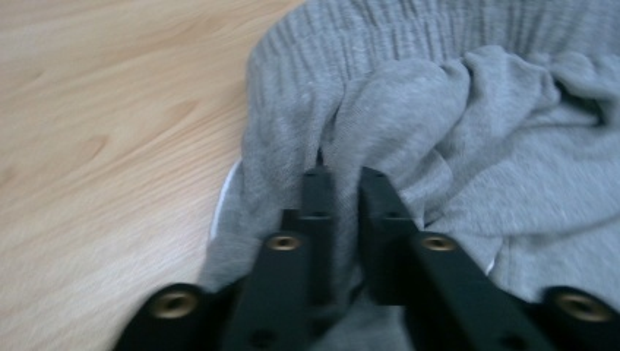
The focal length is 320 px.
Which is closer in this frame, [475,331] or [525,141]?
[475,331]

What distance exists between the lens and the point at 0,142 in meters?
0.160

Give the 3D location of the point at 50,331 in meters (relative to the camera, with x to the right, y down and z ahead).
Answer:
(-0.101, 0.061, 0.123)

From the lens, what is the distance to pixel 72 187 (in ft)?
0.498

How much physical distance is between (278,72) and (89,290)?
0.408ft

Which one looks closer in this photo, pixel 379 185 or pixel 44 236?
pixel 379 185

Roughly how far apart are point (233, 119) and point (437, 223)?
119mm

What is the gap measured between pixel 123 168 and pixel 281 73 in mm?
93

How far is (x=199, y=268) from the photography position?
138 millimetres

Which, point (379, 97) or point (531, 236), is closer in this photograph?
point (379, 97)

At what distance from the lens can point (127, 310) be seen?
0.422ft

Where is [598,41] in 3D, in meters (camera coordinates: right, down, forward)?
(0.157, -0.073, 0.172)

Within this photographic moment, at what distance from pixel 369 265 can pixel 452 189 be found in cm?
7.4

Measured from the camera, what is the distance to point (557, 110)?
0.570 ft

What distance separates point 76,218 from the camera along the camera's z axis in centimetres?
14.5

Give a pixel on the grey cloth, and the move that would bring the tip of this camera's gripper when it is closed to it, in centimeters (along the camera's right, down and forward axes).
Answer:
(452,146), offset (5.1, -2.0, 2.1)

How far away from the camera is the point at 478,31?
0.561 ft

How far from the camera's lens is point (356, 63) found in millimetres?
150
